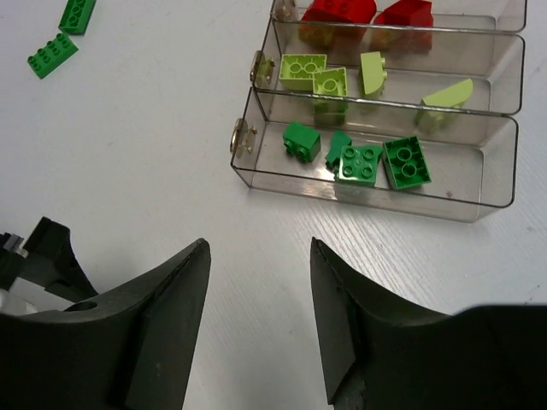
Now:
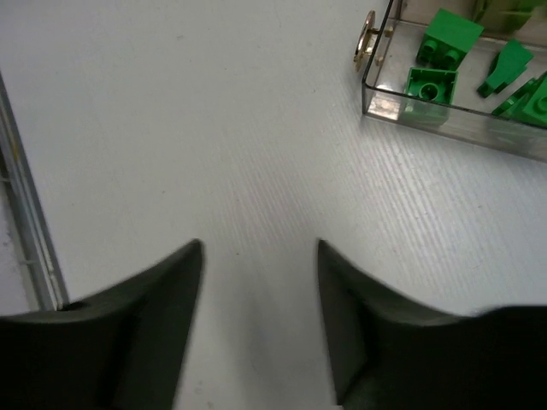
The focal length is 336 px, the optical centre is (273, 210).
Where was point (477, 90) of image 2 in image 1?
[326, 166]
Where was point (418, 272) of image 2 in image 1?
[303, 303]
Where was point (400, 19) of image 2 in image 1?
[269, 120]
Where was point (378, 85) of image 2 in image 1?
[256, 167]
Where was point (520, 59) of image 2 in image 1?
[343, 142]
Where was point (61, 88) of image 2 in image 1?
[10, 189]
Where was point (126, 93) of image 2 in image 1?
[67, 188]
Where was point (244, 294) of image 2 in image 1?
hidden
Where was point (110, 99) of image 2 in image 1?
[53, 194]
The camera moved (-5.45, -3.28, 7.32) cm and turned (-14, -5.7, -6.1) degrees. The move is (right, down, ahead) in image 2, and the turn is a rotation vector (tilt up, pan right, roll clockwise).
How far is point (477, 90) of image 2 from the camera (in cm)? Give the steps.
Match in image 1: (326, 166)
Lens distortion: small
Without the rotation = (326, 166) rotated by (14, 5.7, 6.1) degrees = (375, 84)
Parallax in x = 375 − 477 = -102 px
Pixels from centre = 375 − 273 = 102 px
Depth = (focal length × move right − pixels from centre × move ahead) ÷ parallax = (336 × (-5.45) − 102 × 7.32) ÷ (-102) = (-1831.2 − 746.64) ÷ (-102) = -2577.84 ÷ (-102) = 25.3 cm
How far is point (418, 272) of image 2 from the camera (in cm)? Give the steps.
Match in image 1: (303, 303)
Lens distortion: small
Without the rotation = (303, 303) rotated by (14, 5.7, 6.1) degrees = (330, 224)
Parallax in x = 330 − 418 = -88 px
Pixels from centre = 330 − 273 = 57 px
Depth = (focal length × move right − pixels from centre × move ahead) ÷ parallax = (336 × (-5.45) − 57 × 7.32) ÷ (-88) = (-1831.2 − 417.24) ÷ (-88) = -2248.44 ÷ (-88) = 25.6 cm
